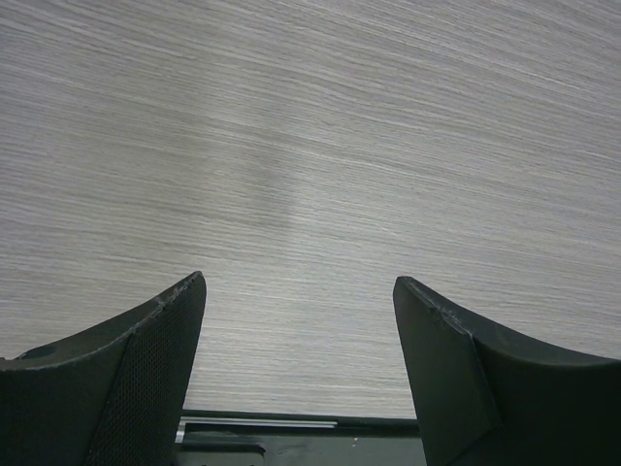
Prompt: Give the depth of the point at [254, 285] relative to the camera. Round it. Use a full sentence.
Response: Measured from the camera, the point at [254, 285] is 0.30m away.

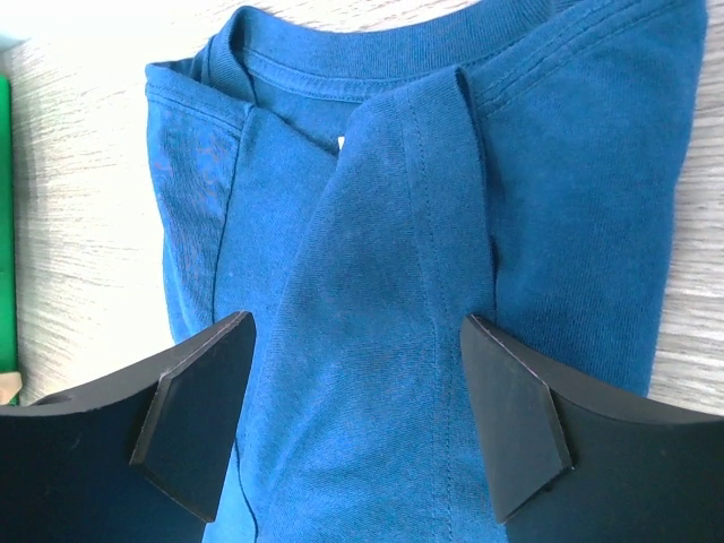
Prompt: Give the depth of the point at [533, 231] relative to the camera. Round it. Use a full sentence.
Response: Measured from the camera, the point at [533, 231] is 0.13m away.

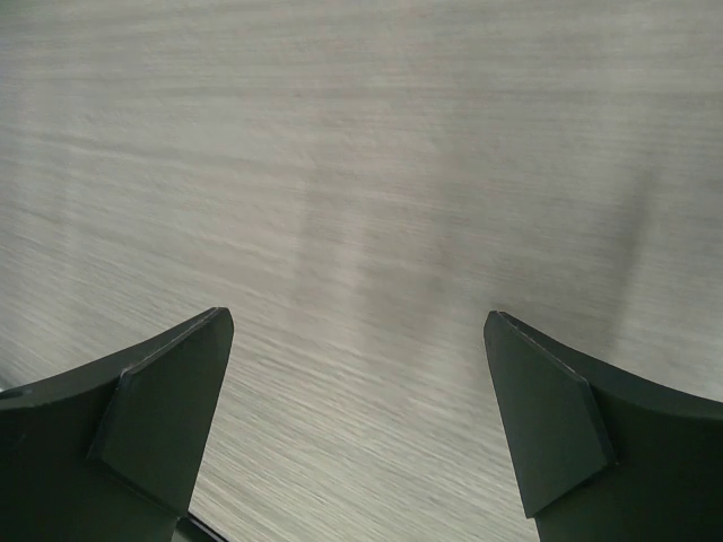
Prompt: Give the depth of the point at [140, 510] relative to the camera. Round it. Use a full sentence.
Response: Measured from the camera, the point at [140, 510] is 0.09m away.

